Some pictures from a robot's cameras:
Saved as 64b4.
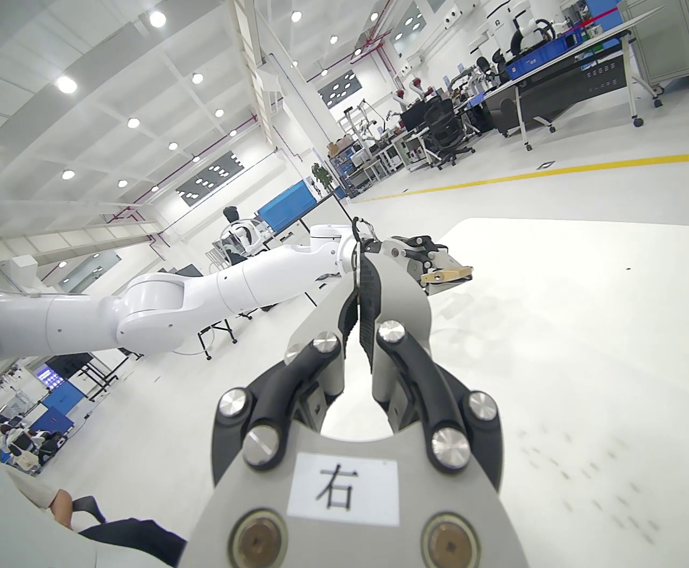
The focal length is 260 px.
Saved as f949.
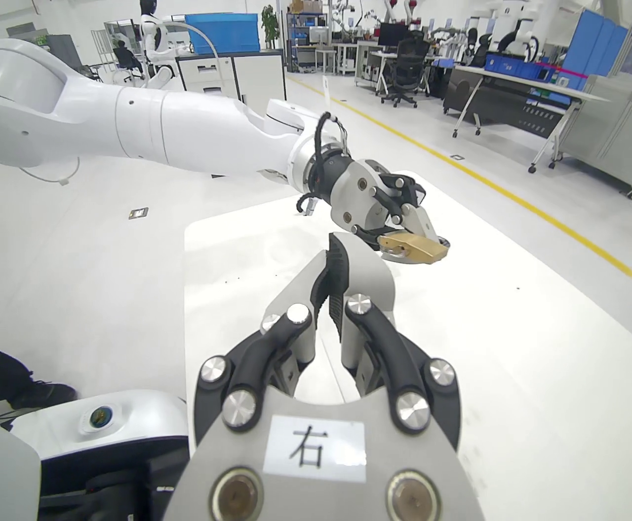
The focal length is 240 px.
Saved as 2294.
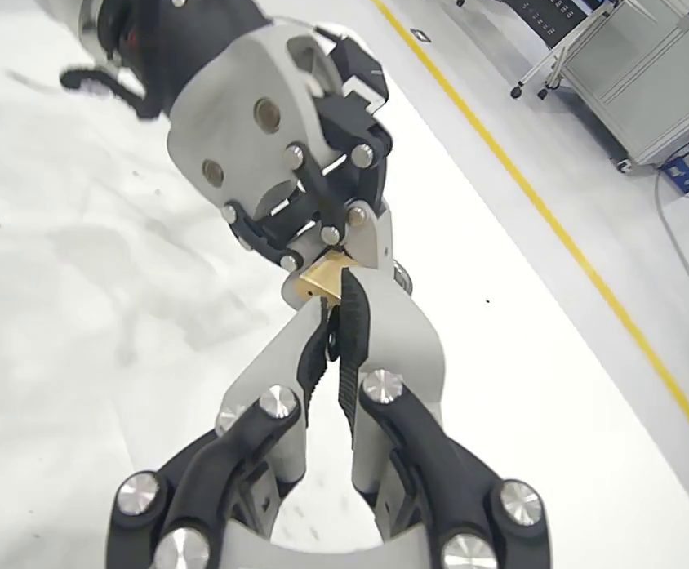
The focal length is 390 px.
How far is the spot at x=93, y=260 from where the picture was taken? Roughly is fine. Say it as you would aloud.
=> twenty-five centimetres
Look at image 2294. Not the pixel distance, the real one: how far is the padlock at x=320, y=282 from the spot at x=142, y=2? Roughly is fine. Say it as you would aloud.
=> twelve centimetres
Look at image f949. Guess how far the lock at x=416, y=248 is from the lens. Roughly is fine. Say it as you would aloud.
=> twenty-three centimetres
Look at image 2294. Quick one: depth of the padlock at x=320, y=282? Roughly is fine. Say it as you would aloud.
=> sixteen centimetres
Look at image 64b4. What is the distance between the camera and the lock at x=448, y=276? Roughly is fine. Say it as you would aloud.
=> twenty-nine centimetres
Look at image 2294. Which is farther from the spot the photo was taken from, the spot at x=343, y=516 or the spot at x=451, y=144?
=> the spot at x=451, y=144
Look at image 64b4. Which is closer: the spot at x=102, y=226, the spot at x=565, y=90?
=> the spot at x=565, y=90
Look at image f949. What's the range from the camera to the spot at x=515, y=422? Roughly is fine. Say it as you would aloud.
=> twenty-four centimetres
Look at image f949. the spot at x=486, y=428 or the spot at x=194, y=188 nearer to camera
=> the spot at x=486, y=428
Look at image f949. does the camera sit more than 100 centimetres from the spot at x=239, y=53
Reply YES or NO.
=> YES
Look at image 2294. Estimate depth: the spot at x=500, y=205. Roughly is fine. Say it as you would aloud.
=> one hundred eighty-eight centimetres
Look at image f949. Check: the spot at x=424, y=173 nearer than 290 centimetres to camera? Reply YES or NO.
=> YES
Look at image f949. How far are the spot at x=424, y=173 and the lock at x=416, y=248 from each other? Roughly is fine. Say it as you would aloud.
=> two hundred thirty-four centimetres
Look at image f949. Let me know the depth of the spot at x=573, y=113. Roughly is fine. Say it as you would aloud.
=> two hundred ten centimetres
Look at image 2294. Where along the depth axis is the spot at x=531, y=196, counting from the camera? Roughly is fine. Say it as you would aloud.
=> two hundred three centimetres
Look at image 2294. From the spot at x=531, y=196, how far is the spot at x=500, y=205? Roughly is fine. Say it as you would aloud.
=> twenty-seven centimetres
